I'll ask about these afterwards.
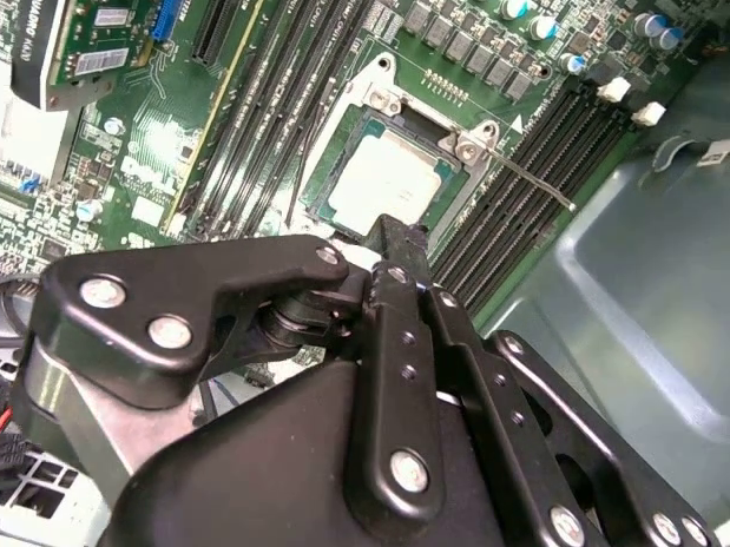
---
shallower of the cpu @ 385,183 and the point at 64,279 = the point at 64,279
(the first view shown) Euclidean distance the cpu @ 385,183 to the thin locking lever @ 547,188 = 7.8 centimetres
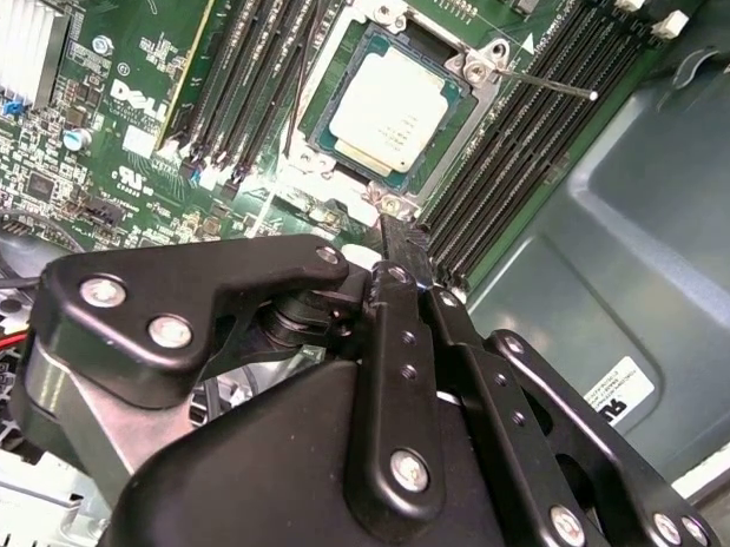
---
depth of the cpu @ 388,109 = 20.3 centimetres
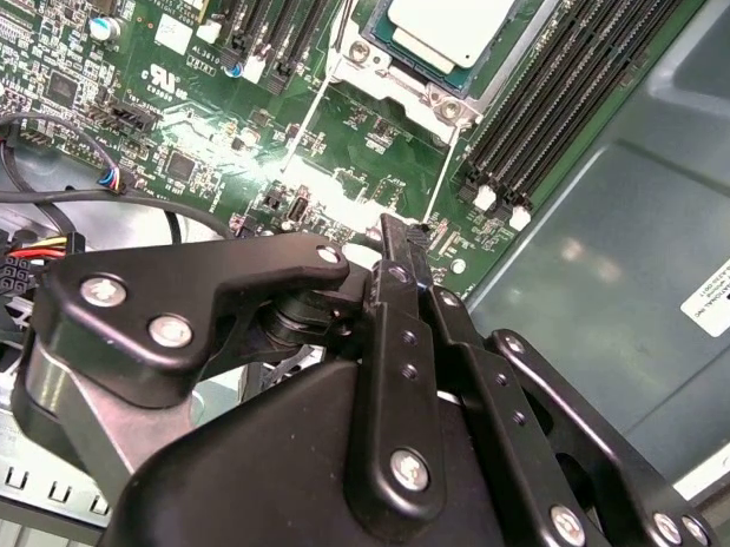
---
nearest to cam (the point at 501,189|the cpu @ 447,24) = the cpu @ 447,24
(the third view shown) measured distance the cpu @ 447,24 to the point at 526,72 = 4.2 centimetres
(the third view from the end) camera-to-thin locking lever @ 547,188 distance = 22.1 centimetres
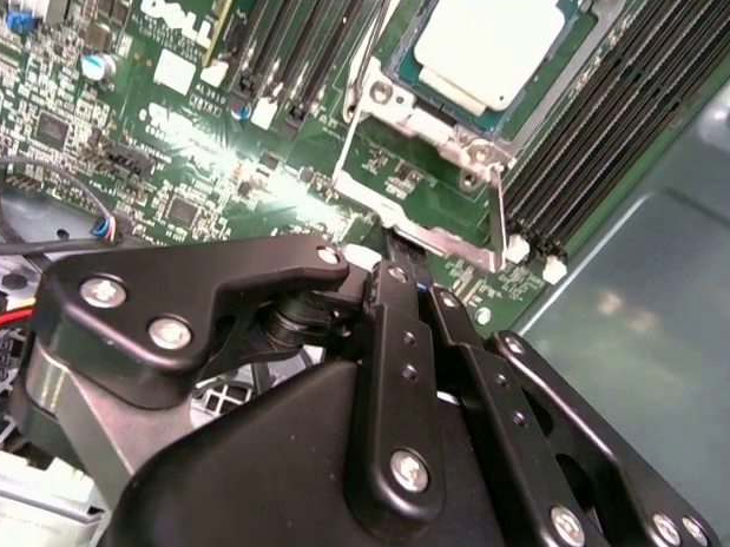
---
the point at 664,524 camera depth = 8.3 centimetres
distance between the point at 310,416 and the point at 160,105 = 15.7 centimetres
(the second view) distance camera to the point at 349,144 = 21.1 centimetres
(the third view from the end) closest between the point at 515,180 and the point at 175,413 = the point at 175,413
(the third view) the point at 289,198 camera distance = 22.9 centimetres
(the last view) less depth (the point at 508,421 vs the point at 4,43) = the point at 508,421
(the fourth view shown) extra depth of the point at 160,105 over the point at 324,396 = 10.2 centimetres
